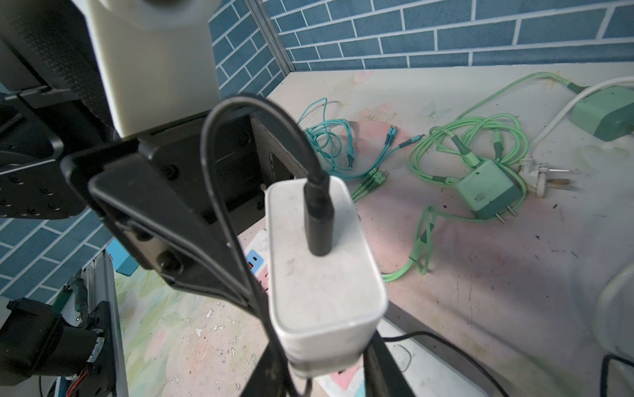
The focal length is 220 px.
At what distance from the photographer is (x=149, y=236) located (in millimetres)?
104

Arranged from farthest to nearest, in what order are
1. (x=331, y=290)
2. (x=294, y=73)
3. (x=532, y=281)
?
(x=294, y=73), (x=532, y=281), (x=331, y=290)

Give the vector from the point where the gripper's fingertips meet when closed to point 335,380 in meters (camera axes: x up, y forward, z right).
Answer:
(-0.090, 0.101, 0.012)

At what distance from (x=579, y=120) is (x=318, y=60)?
0.601m

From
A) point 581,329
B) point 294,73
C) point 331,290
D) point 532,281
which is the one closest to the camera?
point 331,290

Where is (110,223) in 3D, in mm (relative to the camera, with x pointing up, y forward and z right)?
(-7, 104, -99)

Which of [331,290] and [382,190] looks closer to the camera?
[331,290]

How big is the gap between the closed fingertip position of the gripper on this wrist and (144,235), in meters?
0.090

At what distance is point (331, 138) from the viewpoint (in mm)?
441

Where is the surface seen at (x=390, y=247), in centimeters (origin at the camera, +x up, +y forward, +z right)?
(-4.6, 27.2, 8.3)

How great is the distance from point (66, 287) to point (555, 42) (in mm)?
1045

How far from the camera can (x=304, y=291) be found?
0.061 m

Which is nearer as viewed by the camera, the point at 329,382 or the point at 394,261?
the point at 329,382

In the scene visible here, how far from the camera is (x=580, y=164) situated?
0.772 ft

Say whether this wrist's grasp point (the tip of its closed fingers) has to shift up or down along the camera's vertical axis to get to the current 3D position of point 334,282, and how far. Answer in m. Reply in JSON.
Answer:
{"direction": "up", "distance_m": 0.031}

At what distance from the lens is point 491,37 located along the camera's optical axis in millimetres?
370

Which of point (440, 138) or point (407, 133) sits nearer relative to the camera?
point (440, 138)

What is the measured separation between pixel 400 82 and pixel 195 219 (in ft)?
1.572

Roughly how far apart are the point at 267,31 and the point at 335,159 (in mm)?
540

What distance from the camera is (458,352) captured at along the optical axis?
0.196 metres

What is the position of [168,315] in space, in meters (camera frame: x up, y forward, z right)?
(-0.166, 0.369, -0.256)

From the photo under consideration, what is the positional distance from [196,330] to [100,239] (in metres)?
0.483

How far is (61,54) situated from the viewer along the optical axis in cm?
11.5

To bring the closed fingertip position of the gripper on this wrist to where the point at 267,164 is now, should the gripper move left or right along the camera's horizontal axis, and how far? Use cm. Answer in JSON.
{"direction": "left", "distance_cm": 3.2}

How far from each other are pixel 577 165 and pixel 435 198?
0.457 ft

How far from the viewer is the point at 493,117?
28.4 centimetres

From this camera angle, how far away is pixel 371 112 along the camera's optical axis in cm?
43.3
